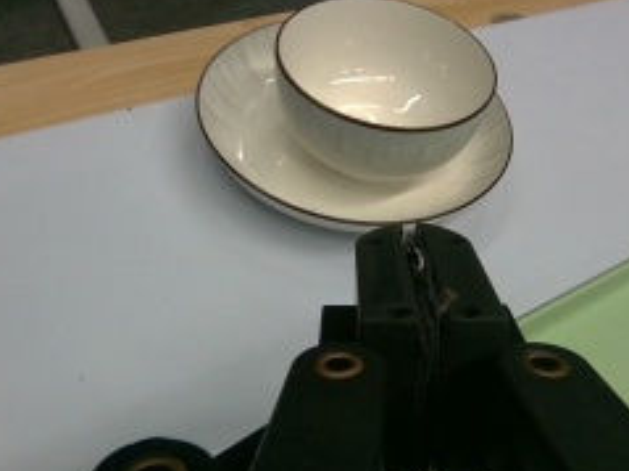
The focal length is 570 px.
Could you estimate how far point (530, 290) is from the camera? 11.7in.
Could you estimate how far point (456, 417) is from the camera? 3.3in.
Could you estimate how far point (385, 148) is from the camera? 10.5in.
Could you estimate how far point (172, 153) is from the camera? 13.2in.
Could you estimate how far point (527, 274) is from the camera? 11.9in.
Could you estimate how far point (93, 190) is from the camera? 12.2in.
